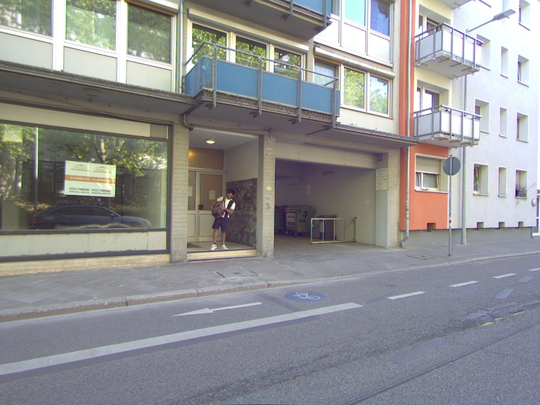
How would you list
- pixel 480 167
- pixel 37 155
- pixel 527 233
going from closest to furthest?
pixel 37 155 → pixel 480 167 → pixel 527 233

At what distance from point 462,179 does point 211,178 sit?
410 inches

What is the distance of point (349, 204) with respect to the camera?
1395 cm

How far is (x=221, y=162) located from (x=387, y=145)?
6018 mm

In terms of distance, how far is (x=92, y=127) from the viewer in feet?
23.8

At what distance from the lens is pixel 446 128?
1199cm

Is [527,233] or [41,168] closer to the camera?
[41,168]

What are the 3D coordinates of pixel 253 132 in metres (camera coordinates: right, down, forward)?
(-0.47, -1.93, 9.55)

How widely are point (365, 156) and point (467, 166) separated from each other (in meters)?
5.56

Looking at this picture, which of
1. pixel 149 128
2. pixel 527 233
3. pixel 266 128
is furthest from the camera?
pixel 527 233

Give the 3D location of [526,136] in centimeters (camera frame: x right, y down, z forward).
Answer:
(1327, -327, 1759)

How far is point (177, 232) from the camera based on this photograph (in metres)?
8.16

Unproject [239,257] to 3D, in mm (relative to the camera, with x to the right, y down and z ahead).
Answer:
(-839, 1412, 8945)

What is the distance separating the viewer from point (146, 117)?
7934mm

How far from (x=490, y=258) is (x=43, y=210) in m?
21.1

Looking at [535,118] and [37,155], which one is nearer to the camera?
[37,155]

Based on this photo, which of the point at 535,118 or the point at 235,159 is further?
the point at 535,118

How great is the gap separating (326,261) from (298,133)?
3755 mm

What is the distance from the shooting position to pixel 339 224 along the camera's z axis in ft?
47.3

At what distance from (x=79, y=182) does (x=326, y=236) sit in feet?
32.5

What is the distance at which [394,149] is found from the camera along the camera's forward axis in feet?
40.8

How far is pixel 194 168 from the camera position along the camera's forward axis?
10951mm

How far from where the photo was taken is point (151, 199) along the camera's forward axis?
9.18 meters
